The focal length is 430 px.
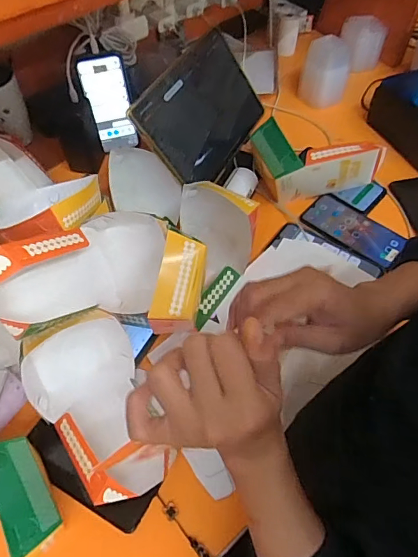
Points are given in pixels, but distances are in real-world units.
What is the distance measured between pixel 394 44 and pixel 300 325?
973 mm

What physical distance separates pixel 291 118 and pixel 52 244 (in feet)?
1.827

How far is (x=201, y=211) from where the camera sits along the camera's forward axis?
0.648 m

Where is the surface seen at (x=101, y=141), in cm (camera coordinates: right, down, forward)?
(-19.8, -25.3, 80.0)

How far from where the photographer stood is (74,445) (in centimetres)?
49.0

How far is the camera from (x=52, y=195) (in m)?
0.647

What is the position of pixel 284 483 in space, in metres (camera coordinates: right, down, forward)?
(0.050, 0.137, 0.290)

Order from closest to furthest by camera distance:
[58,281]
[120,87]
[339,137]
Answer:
[58,281]
[120,87]
[339,137]

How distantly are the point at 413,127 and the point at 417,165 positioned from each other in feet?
0.216

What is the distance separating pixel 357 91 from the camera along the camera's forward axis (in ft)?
2.993

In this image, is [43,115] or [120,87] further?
[43,115]

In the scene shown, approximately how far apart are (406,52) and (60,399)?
1.044 metres

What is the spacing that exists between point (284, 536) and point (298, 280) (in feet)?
0.568

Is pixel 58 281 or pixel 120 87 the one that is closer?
pixel 58 281

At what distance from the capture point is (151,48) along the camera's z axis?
0.920m

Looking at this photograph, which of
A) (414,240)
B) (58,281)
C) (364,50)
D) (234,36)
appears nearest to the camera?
(414,240)

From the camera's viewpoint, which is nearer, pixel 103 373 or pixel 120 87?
pixel 103 373

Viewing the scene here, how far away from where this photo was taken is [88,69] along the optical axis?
2.356 ft

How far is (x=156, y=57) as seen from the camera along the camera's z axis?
0.913 metres

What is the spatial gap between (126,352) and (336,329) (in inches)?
13.37

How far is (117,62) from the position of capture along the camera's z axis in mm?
720

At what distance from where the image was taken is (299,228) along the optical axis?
0.689 meters

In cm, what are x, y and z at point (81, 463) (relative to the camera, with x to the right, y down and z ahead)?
(-13.9, 20.2, 47.9)
